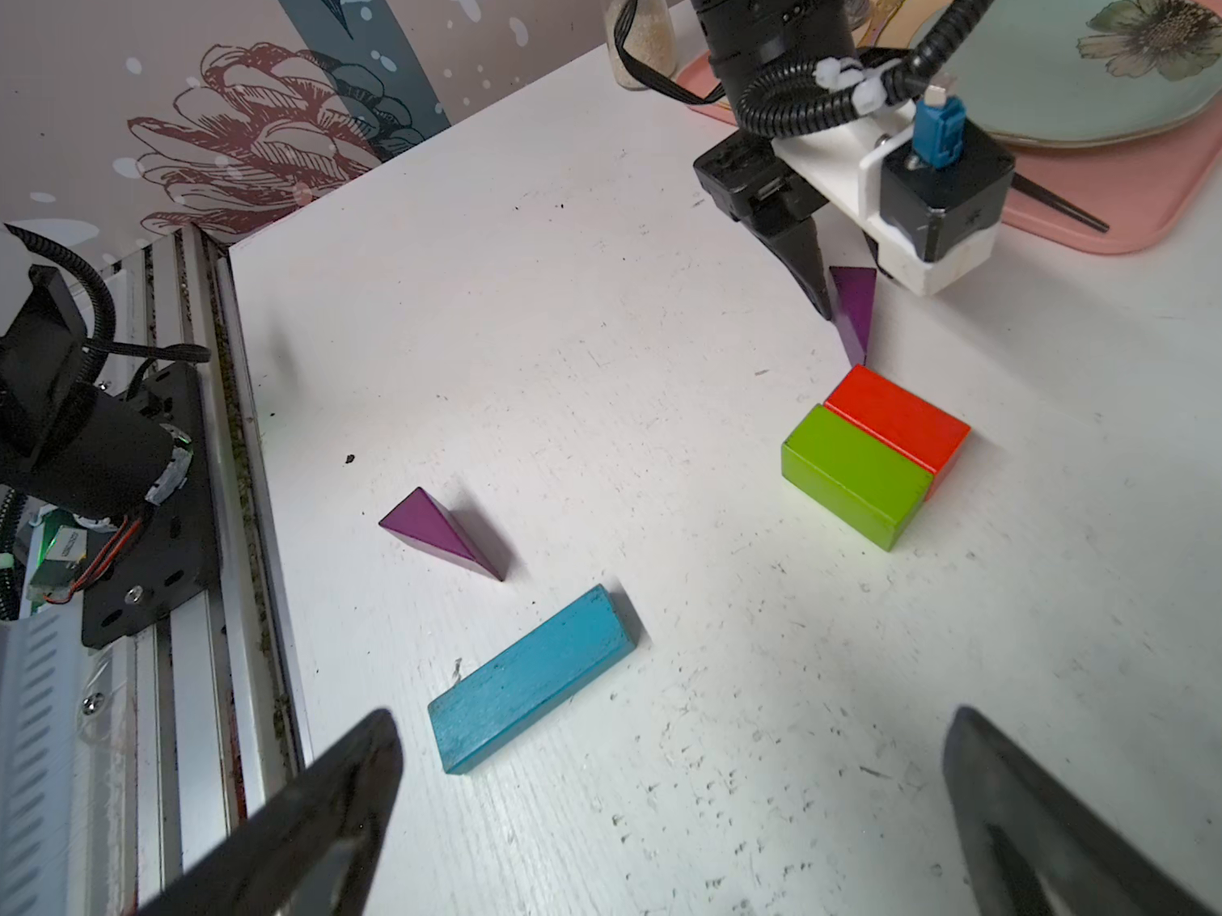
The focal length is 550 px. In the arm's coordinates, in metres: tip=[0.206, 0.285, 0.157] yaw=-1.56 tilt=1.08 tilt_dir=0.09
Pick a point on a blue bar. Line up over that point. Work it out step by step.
Blue bar: pixel (530, 676)
Going straight down, the gripper lands at: (734, 791)
Error right in the picture ≈ -0.087 m
Error up in the picture ≈ 0.039 m
Picture right, in the arm's axes = (cos(yaw), sin(yaw)) = (cos(-1.56), sin(-1.56)) = (0.011, -1.000)
Picture up, in the arm's axes = (-sin(yaw), cos(yaw)) = (1.000, 0.011)
Move = error right * picture right + error up * picture up = -0.087 * (0.011, -1.000) + 0.039 * (1.000, 0.011) = (0.038, 0.087) m
New position = tip + move = (0.206, 0.285) + (0.038, 0.087) = (0.244, 0.372) m
Length of the move = sqrt(0.038^2 + 0.087^2) = 0.095 m
Lined up before the move (within 0.02 m)? 0.095 >= 0.02, so no
